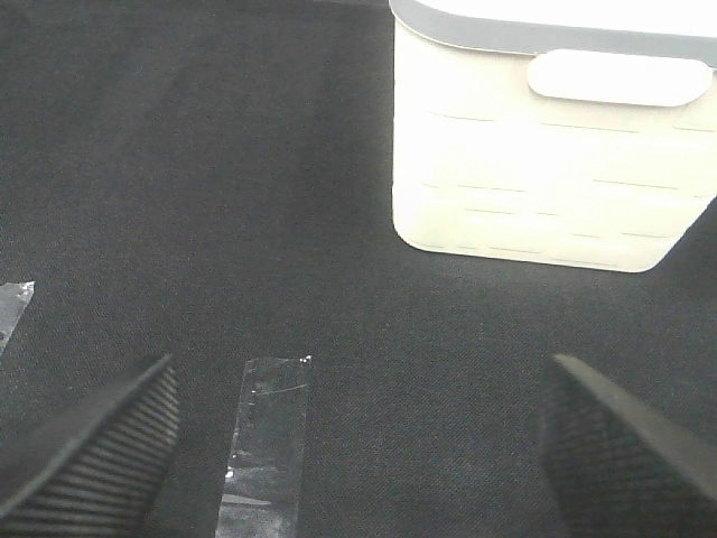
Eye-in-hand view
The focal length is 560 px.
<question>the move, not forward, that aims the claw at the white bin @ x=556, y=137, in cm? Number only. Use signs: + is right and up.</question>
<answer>11.7, 1.7</answer>
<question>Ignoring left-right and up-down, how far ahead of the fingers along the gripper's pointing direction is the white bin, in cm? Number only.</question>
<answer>22.0</answer>
